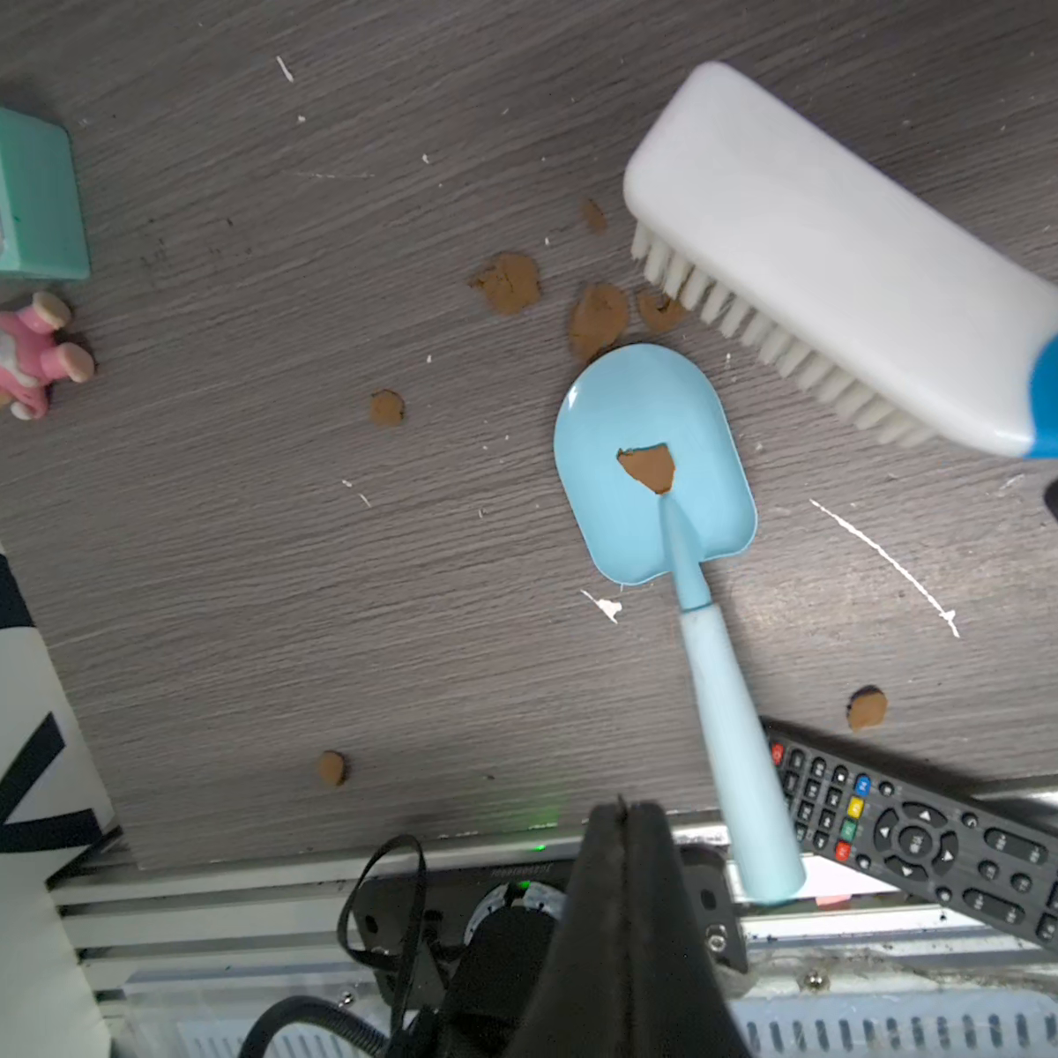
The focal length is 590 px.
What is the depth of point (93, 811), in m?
0.374
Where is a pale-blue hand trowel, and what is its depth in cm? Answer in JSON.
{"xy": [643, 402], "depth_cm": 23.5}
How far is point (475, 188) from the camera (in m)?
0.232
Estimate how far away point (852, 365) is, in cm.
11.2
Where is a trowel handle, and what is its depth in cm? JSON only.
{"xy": [749, 787], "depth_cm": 23.2}
